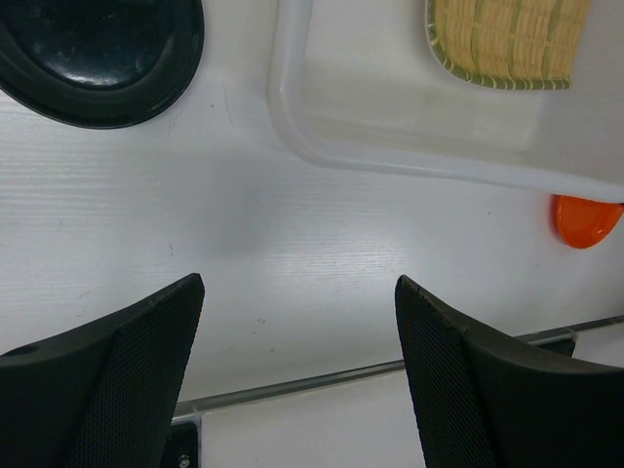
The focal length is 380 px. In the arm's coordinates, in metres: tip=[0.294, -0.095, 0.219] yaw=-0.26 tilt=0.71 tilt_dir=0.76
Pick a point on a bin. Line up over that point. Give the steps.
Bin: at (292, 127)
Spot straight below the gripper: (208, 191)
Gap right in the picture ≈ 0.031 m
Gap up in the picture ≈ 0.056 m
Picture right, in the arm's axes = (cos(yaw), sin(yaw)) = (cos(-0.26), sin(-0.26)) = (0.966, -0.257)
Picture up, in the arm's axes = (-sin(yaw), cos(yaw)) = (0.257, 0.966)
Move = gap right × picture right + gap up × picture up = 0.031 × (0.966, -0.257) + 0.056 × (0.257, 0.966) = (0.044, 0.046) m
Target = tip + move = (0.294, -0.095) + (0.044, 0.046) = (0.338, -0.049) m
Length of the move = √(0.044² + 0.046²) = 0.064 m
Lined up before moving (within 0.02 m)? 0.064 ≥ 0.02, so no
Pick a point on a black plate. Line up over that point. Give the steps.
Black plate: at (97, 58)
Spot straight below the gripper: (208, 191)
Gap right in the picture ≈ -0.072 m
Gap up in the picture ≈ 0.102 m
Picture right, in the arm's axes = (cos(yaw), sin(yaw)) = (cos(-0.26), sin(-0.26)) = (0.966, -0.257)
Picture up, in the arm's axes = (-sin(yaw), cos(yaw)) = (0.257, 0.966)
Move = gap right × picture right + gap up × picture up = -0.072 × (0.966, -0.257) + 0.102 × (0.257, 0.966) = (-0.043, 0.117) m
Target = tip + move = (0.294, -0.095) + (-0.043, 0.117) = (0.251, 0.022) m
Length of the move = √((-0.043)² + 0.117²) = 0.125 m
Lined up before moving (within 0.02 m)? 0.125 ≥ 0.02, so no
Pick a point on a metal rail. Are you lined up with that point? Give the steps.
Metal rail: at (292, 385)
Spot straight below the gripper: (208, 191)
Gap right in the picture ≈ 0.079 m
Gap up in the picture ≈ -0.231 m
Picture right, in the arm's axes = (cos(yaw), sin(yaw)) = (cos(-0.26), sin(-0.26)) = (0.966, -0.257)
Picture up, in the arm's axes = (-sin(yaw), cos(yaw)) = (0.257, 0.966)
Move = gap right × picture right + gap up × picture up = 0.079 × (0.966, -0.257) + (-0.231) × (0.257, 0.966) = (0.017, -0.243) m
Target = tip + move = (0.294, -0.095) + (0.017, -0.243) = (0.311, -0.338) m
Length of the move = √(0.017² + (-0.243)²) = 0.244 m
Lined up (within 0.02 m)? 0.244 ≥ 0.02, so no
